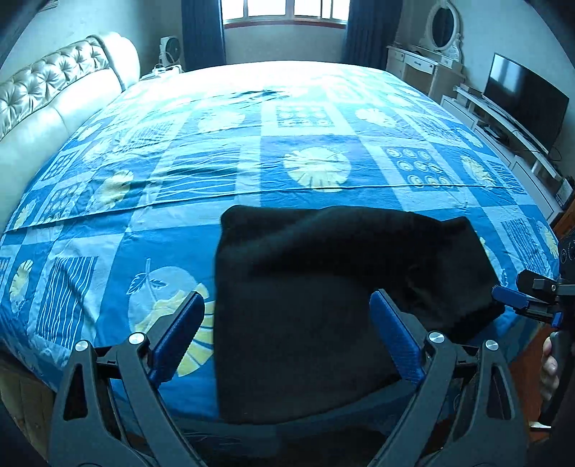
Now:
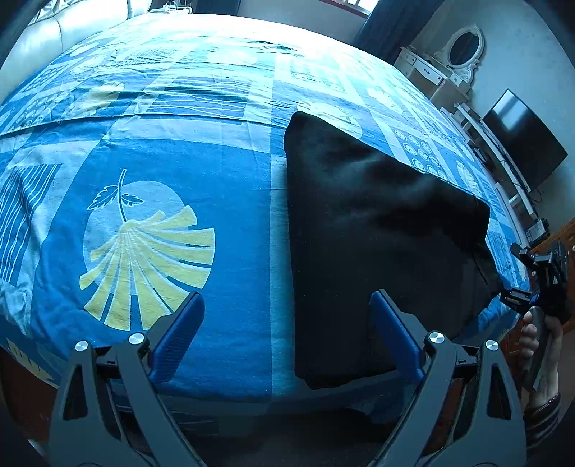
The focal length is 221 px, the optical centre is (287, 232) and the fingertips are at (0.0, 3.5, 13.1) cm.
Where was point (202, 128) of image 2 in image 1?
[202, 210]
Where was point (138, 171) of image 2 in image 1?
[158, 259]
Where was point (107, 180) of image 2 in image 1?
[137, 268]
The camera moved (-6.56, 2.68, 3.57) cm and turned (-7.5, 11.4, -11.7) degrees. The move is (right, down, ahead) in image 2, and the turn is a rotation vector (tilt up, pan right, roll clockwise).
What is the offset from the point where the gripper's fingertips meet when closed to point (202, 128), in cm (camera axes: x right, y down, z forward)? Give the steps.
Same point in image 1: (202, 210)
Lens distortion: too large to triangulate
Estimated depth ≈ 23.6 cm
Right of the camera ≈ -10.4 cm
Down from the camera ≈ -12.8 cm
From the fingertips = (right, down, depth) − fingertips = (-10.4, -12.8, 23.6) − (0.0, 3.5, 13.1) = (-10.4, -16.3, 10.5) cm
Between the fingers? no
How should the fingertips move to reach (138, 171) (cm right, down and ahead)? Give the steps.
Same point in image 1: (158, 259)
Lens distortion: too large to triangulate
Estimated depth ≈ 18.2 cm
Right of the camera ≈ -15.2 cm
Down from the camera ≈ -6.3 cm
From the fingertips = (right, down, depth) − fingertips = (-15.2, -6.3, 18.2) − (0.0, 3.5, 13.1) = (-15.2, -9.8, 5.1) cm
Between the fingers? no
